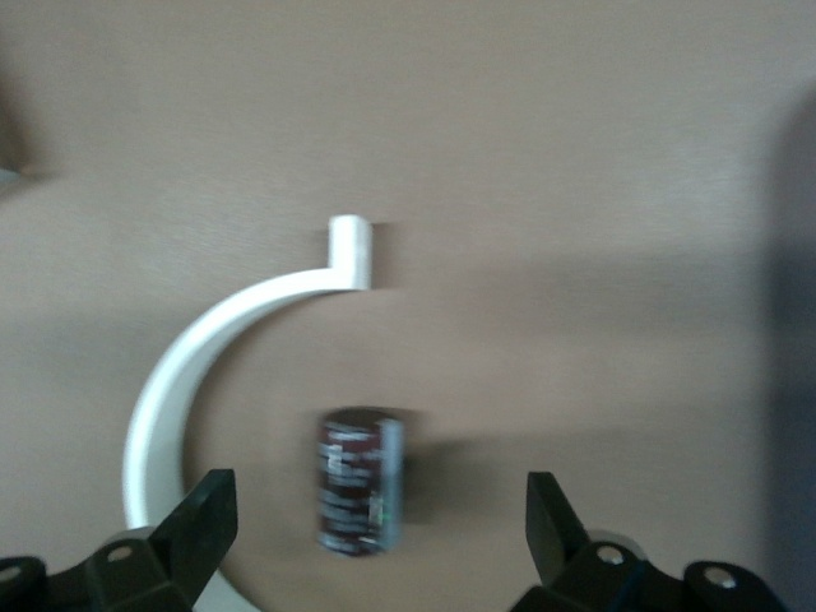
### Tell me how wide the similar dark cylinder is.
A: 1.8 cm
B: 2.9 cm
B

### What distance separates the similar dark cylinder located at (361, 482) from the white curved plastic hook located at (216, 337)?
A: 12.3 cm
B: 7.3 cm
B

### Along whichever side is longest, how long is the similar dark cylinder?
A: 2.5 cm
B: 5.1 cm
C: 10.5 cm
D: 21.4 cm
B

